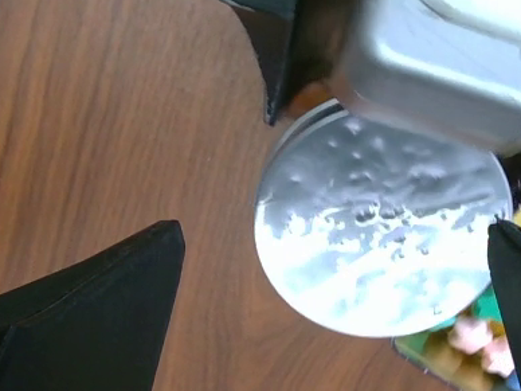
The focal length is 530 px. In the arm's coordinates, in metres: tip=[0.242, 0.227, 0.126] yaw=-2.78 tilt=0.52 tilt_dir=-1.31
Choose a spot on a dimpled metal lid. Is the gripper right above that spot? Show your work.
Dimpled metal lid: pixel (375, 214)
Going straight down, the gripper lands at: (329, 203)
Gap right in the image: about 0.016 m
Gap up in the image: about -0.004 m
Image right, in the arm's axes = (cos(yaw), sin(yaw)) = (cos(-2.78), sin(-2.78)) = (-0.935, -0.354)
Image up, in the arm's axes = (-sin(yaw), cos(yaw)) = (0.354, -0.935)
Move = gap right * image right + gap up * image up = 0.016 * (-0.935, -0.354) + (-0.004) * (0.354, -0.935) = (-0.016, -0.002) m
Goal = tip + move = (0.242, 0.227) + (-0.016, -0.002) = (0.226, 0.225) m
Distance to move = sqrt((-0.016)^2 + (-0.002)^2) = 0.016 m
Lined up (within 0.02 m)? 0.016 < 0.02, so yes
